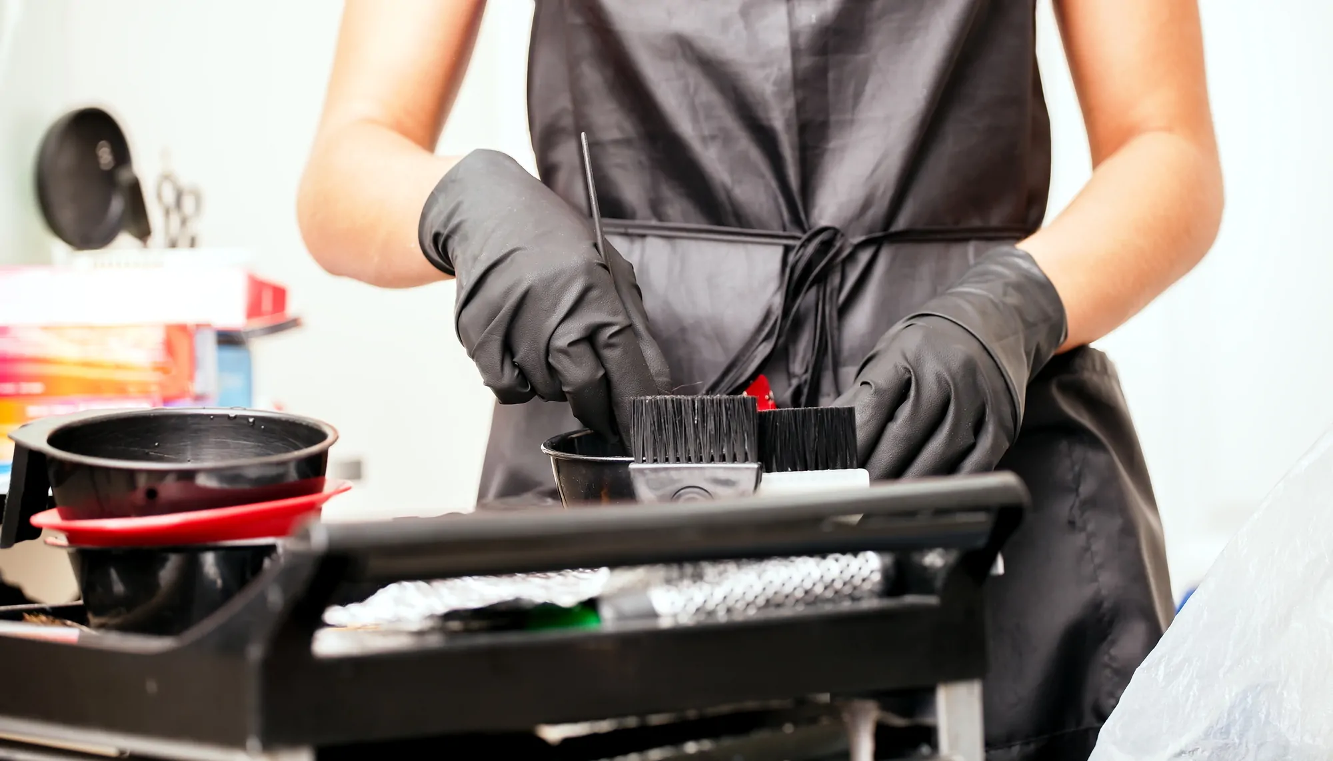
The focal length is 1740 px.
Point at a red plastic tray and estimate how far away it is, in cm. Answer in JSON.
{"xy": [192, 523], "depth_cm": 73.6}
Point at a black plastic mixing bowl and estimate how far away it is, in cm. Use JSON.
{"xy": [165, 583], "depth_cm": 72.9}
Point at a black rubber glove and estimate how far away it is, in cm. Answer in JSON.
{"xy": [538, 293], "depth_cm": 100.7}
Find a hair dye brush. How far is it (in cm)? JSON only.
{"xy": [693, 447], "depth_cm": 85.1}
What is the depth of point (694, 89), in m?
1.309
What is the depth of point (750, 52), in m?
1.300
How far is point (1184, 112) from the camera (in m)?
1.375
